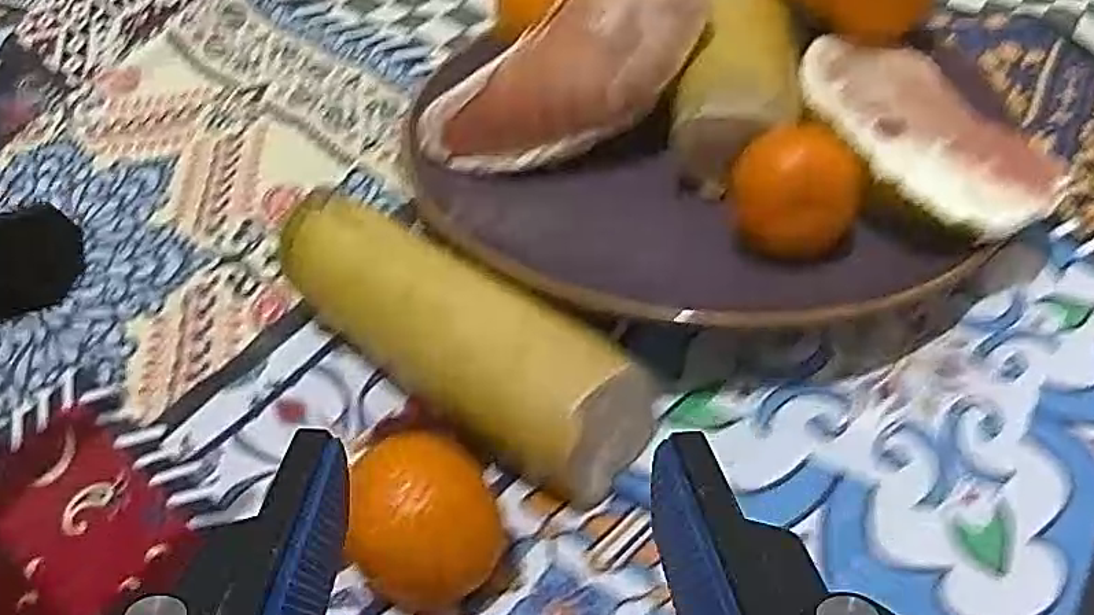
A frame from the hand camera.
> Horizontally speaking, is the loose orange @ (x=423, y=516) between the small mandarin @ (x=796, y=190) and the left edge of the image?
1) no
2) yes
2
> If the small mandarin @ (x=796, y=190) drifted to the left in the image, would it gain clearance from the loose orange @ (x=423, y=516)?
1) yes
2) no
2
